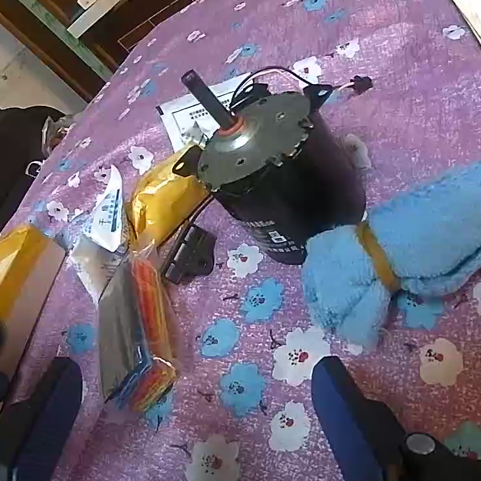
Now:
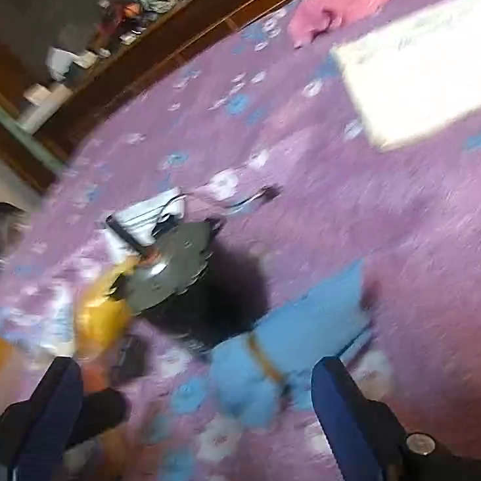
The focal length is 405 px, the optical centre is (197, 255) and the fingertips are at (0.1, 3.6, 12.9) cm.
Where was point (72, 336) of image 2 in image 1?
[120, 228]
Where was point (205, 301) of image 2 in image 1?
[299, 182]
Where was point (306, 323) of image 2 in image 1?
[433, 216]
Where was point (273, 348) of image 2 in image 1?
[389, 244]
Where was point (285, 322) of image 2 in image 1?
[405, 213]
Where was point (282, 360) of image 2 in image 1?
[398, 260]
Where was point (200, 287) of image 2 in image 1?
[292, 168]
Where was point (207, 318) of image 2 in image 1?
[298, 206]
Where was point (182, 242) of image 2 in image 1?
[273, 112]
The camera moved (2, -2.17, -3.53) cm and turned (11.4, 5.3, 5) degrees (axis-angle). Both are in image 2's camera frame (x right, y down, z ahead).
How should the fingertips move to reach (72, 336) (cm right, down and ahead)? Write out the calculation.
Match in image 1: (120, 228)
Lens distortion: too large to triangulate
Depth: about 26.7 cm
Right of the camera: about -8.6 cm
Down from the camera: about 5.6 cm
Offset = (right, down, depth) - fingertips = (-8.6, 5.6, 26.7) - (0.1, 3.6, 12.9) = (-8.7, 2.0, 13.8) cm
Would closing now pinch that exact spot? no
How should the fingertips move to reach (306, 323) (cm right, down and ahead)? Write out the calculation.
Match in image 1: (433, 216)
Lens distortion: too large to triangulate
Depth: about 15.0 cm
Right of the camera: about 4.2 cm
Down from the camera: about 2.6 cm
Offset = (right, down, depth) - fingertips = (4.2, 2.6, 15.0) - (0.1, 3.6, 12.9) = (4.1, -1.0, 2.1) cm
Would closing now pinch that exact spot? no
